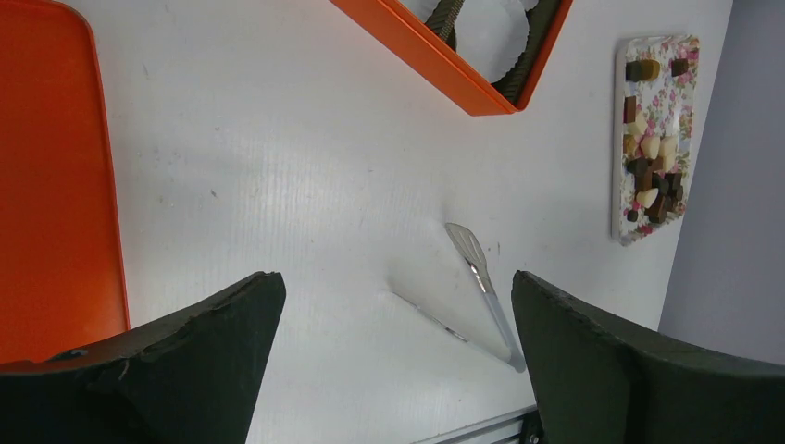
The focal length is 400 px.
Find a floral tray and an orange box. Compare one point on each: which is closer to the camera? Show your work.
Floral tray: at (663, 94), depth ≈ 61.4 cm
Orange box: at (431, 51), depth ≈ 32.0 cm
Comparison: 32.0 < 61.4
Answer: orange box
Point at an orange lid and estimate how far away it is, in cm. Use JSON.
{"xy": [64, 312], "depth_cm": 25.9}
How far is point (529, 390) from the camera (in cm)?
57.3
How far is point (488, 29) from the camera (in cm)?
38.7
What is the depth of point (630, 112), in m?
0.557
